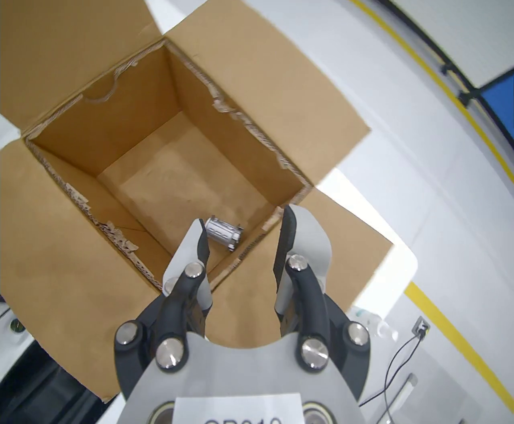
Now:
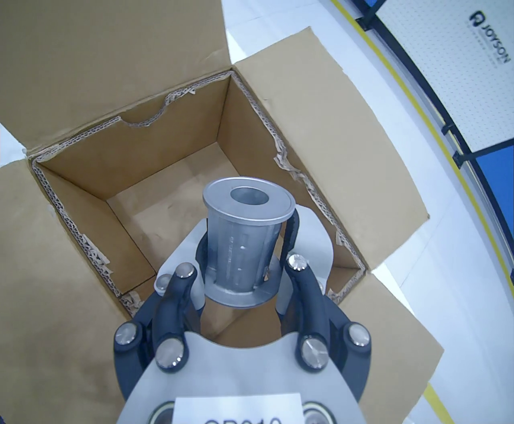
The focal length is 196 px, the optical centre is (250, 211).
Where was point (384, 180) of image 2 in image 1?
[317, 104]
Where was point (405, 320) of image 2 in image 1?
[346, 219]
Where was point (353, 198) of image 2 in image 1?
[289, 125]
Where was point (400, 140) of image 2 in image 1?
[396, 90]
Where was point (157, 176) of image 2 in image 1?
[135, 150]
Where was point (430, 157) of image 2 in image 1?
[431, 102]
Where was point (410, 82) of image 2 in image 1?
[399, 27]
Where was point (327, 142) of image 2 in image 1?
[256, 80]
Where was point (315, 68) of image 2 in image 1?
[236, 19]
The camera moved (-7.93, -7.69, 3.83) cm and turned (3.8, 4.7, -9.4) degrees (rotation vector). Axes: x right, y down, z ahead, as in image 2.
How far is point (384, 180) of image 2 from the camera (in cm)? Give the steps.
Same point in image 1: (317, 104)
Lens distortion: small
With the camera's turn undone = (317, 104) rotated by (-3.8, -4.7, 9.4) degrees = (312, 133)
Parallax in x = 312 − 384 = -72 px
Pixels from centre = 312 − 250 = 62 px
Depth = (focal length × move right − pixels from centre × move ahead) ÷ parallax = (196 × (-7.93) − 62 × 3.83) ÷ (-72) = (-1554.28 − 237.46) ÷ (-72) = -1791.74 ÷ (-72) = 24.9 cm
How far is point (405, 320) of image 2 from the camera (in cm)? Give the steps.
Same point in image 1: (346, 219)
Lens distortion: too large to triangulate
Depth ≈ 20.8 cm
